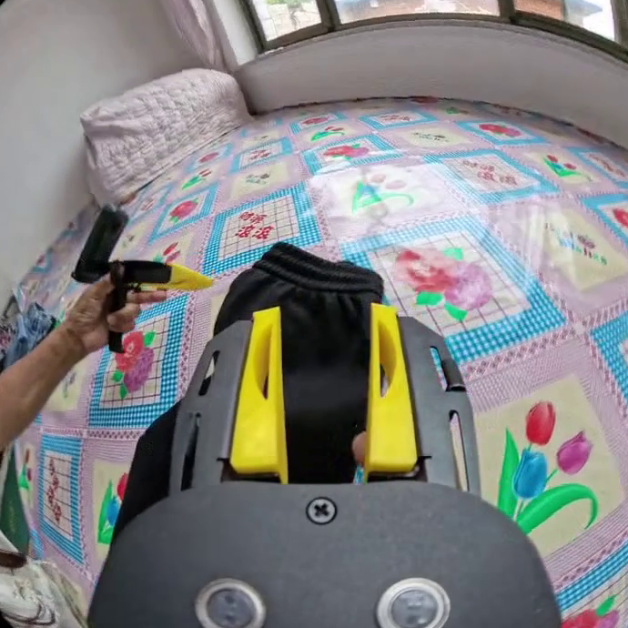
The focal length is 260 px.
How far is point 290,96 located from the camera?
1158 millimetres

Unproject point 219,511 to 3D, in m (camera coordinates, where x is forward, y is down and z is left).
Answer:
(0.043, 0.042, 0.021)

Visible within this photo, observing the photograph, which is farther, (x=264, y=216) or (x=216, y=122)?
(x=216, y=122)

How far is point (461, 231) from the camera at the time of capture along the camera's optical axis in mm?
386

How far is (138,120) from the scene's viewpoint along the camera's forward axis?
92.4 cm

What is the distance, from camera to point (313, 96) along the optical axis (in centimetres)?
110.7

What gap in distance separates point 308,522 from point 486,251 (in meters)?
0.44

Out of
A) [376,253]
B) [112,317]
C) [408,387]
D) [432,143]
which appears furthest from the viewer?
[432,143]

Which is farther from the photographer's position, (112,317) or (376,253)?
(376,253)

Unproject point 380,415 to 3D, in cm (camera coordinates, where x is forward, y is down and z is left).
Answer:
(7.0, 2.9, -1.9)

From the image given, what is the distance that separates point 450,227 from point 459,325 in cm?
20.1

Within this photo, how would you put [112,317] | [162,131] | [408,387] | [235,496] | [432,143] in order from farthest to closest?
[162,131], [432,143], [112,317], [408,387], [235,496]

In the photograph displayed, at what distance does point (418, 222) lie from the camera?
42.5 centimetres

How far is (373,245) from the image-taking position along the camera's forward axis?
422 millimetres

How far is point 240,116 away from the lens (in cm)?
126.9

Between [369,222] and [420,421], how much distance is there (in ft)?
1.46

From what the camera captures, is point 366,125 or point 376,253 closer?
point 376,253

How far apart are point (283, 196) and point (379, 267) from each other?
1.115ft

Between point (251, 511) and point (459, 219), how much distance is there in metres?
0.50

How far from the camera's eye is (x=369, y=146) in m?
0.65

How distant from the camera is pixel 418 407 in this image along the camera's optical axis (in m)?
0.07

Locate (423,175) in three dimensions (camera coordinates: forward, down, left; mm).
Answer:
(506, -320, -247)

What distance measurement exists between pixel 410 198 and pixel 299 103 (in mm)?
1224
